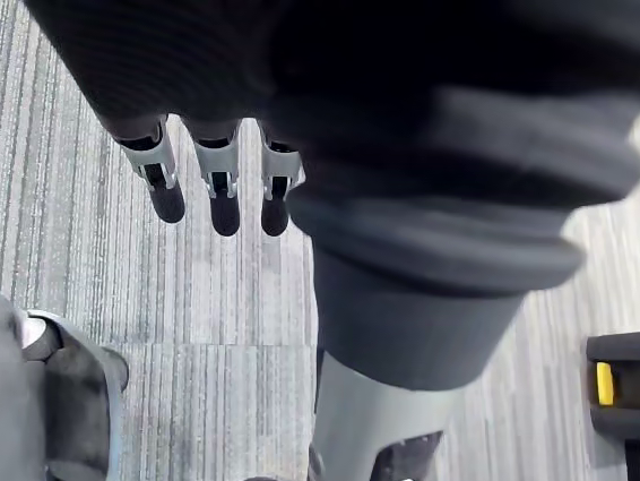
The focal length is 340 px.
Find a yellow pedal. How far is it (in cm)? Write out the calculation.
Position in the image: (605, 389)
Opposite edges: (603, 362), (607, 406)
Size in the image = √((607 - 603)² + (406 - 362)²) = 44 px
Physical size ≈ 13.4 cm
Depth = focal length × physical size / size in the image = 340 × 13.4 / 44 = 103.5 cm
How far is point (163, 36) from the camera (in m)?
0.058
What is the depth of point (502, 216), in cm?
6.0
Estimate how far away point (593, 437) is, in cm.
100.5
